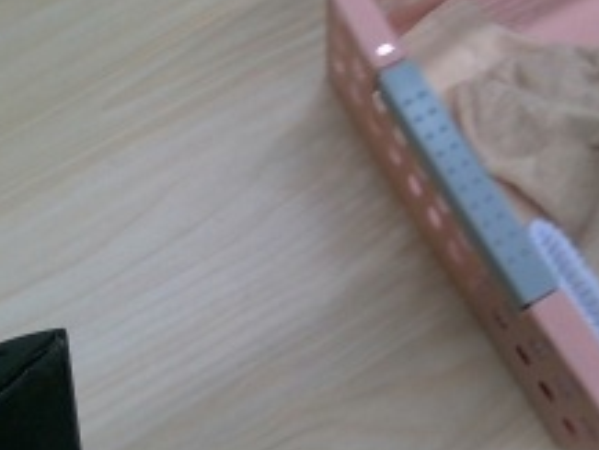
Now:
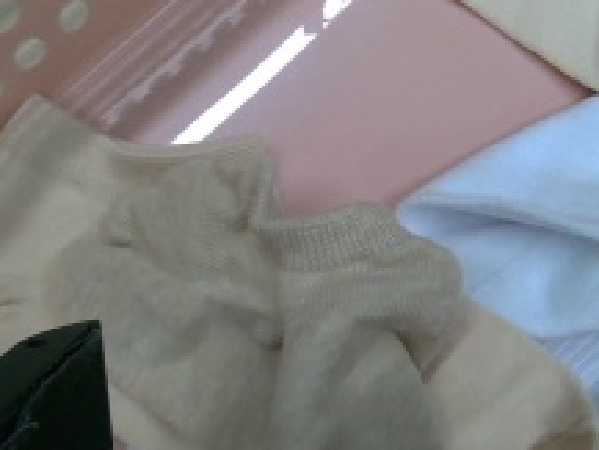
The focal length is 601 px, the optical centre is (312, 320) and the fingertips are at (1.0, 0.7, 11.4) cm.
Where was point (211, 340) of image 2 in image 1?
[554, 147]
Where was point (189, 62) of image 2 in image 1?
[549, 1]
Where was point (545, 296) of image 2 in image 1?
out of view
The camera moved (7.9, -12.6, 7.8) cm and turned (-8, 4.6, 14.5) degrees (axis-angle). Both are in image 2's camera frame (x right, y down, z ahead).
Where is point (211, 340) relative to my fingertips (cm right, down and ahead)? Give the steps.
Same point in image 1: (554, 147)
Lens distortion: small
With the camera's turn undone = (554, 147) rotated by (8, -4.6, -14.5) degrees = (450, 6)
Disparity in y = 6 - 340 = -334 px
Pixels from centre = 6 - 320 = -314 px
Depth = (focal length * move down - pixels from centre * move ahead) / disparity = (601 * (-12.6) - (-314) * 7.8) / (-334) = (-7572.6 - (-2449.2)) / (-334) = -5123.4 / (-334) = 15.3 cm
Right of the camera = (x - centre x) * depth / focal length = (211 - 312) * 15.3 / 601 = -2.6 cm
Down from the camera = (y - centre y) * depth / focal length = (340 - 320) * 15.3 / 601 = 0.5 cm
From the fingertips = (right, down, depth) - fingertips = (-2.6, 0.5, 15.3) - (1.0, 0.7, 11.4) = (-3.6, -0.2, 3.9) cm
Is that point where the fingertips would close? no
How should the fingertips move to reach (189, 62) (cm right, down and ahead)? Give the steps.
Same point in image 1: (549, 1)
Lens distortion: small
With the camera's turn undone = (549, 1) rotated by (8, -4.6, -14.5) degrees = (412, -155)
Disparity in x = 412 - 189 = 223 px
Pixels from centre = 412 - 312 = 100 px
Depth = (focal length * move right - pixels from centre * move ahead) / disparity = (601 * 7.9 - 100 * 7.8) / 223 = (4747.9 - 780) / 223 = 3967.9 / 223 = 17.8 cm
Right of the camera = (x - centre x) * depth / focal length = (189 - 312) * 17.8 / 601 = -3.6 cm
Down from the camera = (y - centre y) * depth / focal length = (62 - 320) * 17.8 / 601 = -7.6 cm
From the fingertips = (right, down, depth) - fingertips = (-3.6, -7.6, 17.8) - (1.0, 0.7, 11.4) = (-4.6, -8.3, 6.4) cm
Is that point where the fingertips would close? no
